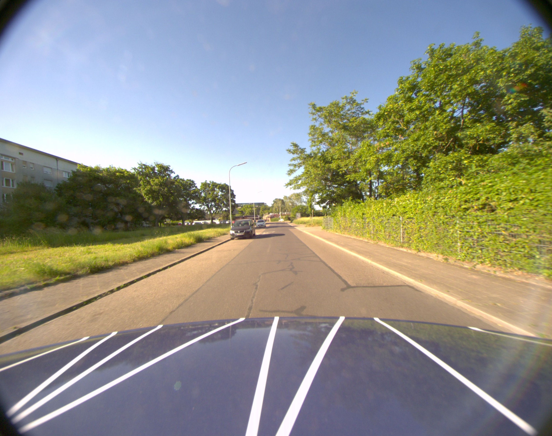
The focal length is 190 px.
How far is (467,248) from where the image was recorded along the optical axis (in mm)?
5201

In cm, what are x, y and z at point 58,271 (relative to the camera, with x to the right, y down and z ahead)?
(-665, 157, 588)

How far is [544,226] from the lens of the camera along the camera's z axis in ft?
12.0

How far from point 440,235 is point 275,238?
1126 centimetres

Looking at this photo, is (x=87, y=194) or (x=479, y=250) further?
(x=87, y=194)

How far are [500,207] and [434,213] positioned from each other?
1816mm

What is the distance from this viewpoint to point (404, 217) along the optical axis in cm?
786

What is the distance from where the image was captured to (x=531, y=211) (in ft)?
12.6

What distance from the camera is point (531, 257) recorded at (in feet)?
12.7

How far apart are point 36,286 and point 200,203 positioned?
183ft

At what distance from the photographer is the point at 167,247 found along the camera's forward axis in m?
10.2

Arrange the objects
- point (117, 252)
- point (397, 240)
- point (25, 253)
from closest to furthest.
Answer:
point (397, 240)
point (117, 252)
point (25, 253)

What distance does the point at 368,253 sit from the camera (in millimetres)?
8325

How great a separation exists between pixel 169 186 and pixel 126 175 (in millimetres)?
12931

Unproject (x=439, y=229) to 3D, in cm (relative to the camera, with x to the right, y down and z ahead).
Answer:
(512, 28, 613)

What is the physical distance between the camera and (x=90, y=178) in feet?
115

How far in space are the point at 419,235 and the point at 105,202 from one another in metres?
49.9

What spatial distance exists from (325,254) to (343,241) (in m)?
4.36

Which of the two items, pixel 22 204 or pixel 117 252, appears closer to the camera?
pixel 117 252

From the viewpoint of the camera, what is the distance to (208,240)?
608 inches

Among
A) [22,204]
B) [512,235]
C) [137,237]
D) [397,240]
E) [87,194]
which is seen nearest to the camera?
[512,235]

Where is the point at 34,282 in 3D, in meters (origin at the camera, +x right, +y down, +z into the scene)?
(-6.44, 1.65, 5.15)

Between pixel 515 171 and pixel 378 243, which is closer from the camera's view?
pixel 515 171
